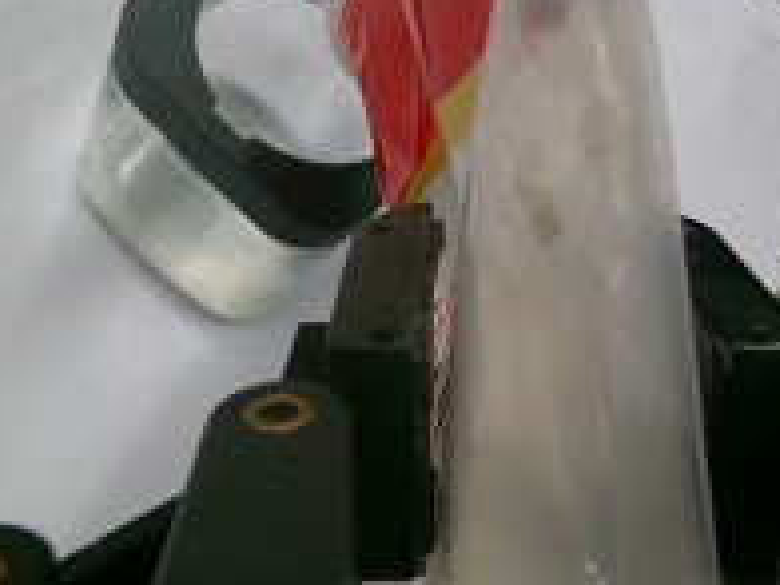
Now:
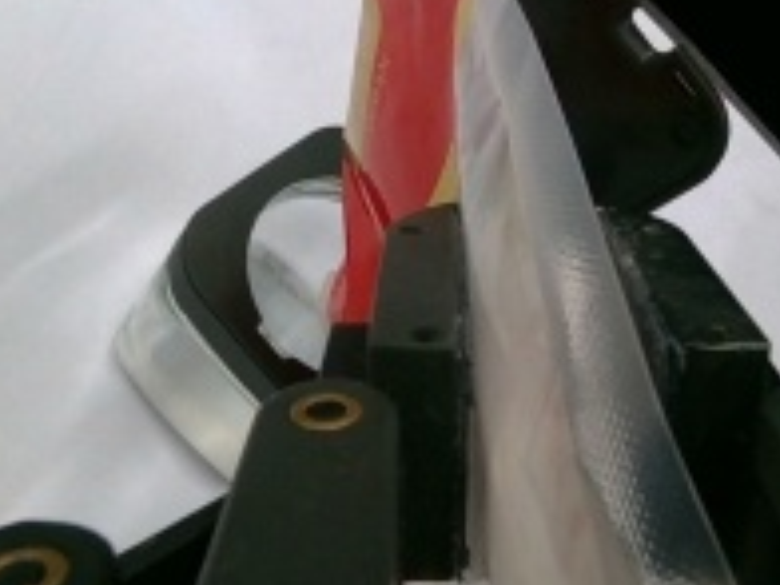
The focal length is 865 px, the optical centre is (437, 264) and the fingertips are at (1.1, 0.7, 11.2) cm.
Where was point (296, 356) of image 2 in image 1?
[260, 137]
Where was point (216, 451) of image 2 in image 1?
[199, 281]
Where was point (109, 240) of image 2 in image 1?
[62, 77]
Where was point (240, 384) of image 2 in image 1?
[205, 180]
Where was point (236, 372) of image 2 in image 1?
[198, 164]
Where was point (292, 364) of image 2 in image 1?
[255, 145]
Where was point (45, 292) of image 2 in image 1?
[0, 133]
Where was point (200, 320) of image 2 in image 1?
[155, 110]
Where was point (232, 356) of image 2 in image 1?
[192, 144]
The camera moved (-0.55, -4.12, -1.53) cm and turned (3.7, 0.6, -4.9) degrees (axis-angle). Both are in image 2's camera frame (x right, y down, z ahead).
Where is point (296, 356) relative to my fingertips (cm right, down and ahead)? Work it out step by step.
In image 1: (260, 137)
Lens distortion: small
Without the rotation = (260, 137) rotated by (-3.7, -0.6, 4.9) degrees = (261, 178)
Shift in y = 178 - 356 = -178 px
Pixels from centre = 178 - 264 = -86 px
Depth = (focal length · move down - pixels from centre · move ahead) / shift = (865 · (-4.12) - (-86) · (-1.53)) / (-178) = (-3563.8 - 131.58) / (-178) = -3695.38 / (-178) = 20.8 cm
Right of the camera = (x - centre x) · depth / focal length = (296 - 437) · 20.8 / 865 = -3.4 cm
Down from the camera = (y - centre y) · depth / focal length = (356 - 264) · 20.8 / 865 = 2.2 cm
From the fingertips = (right, down, depth) - fingertips = (-3.4, 2.2, 20.8) - (1.1, 0.7, 11.2) = (-4.5, 1.5, 9.6) cm
If I closed now, would that point be between the fingertips? no
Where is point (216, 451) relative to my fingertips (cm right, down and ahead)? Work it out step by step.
In image 1: (199, 281)
Lens distortion: small
Without the rotation = (199, 281) rotated by (-3.7, -0.6, 4.9) degrees = (186, 316)
Shift in y = 316 - 451 = -135 px
Pixels from centre = 316 - 264 = 52 px
Depth = (focal length · move down - pixels from centre · move ahead) / shift = (865 · (-4.12) - 52 · (-1.53)) / (-135) = (-3563.8 - (-79.56)) / (-135) = -3484.24 / (-135) = 25.8 cm
Right of the camera = (x - centre x) · depth / focal length = (216 - 437) · 25.8 / 865 = -6.6 cm
Down from the camera = (y - centre y) · depth / focal length = (451 - 264) · 25.8 / 865 = 5.6 cm
From the fingertips = (right, down, depth) - fingertips = (-6.6, 5.6, 25.8) - (1.1, 0.7, 11.2) = (-7.7, 4.9, 14.6) cm
If I closed now, would that point be between the fingertips? no
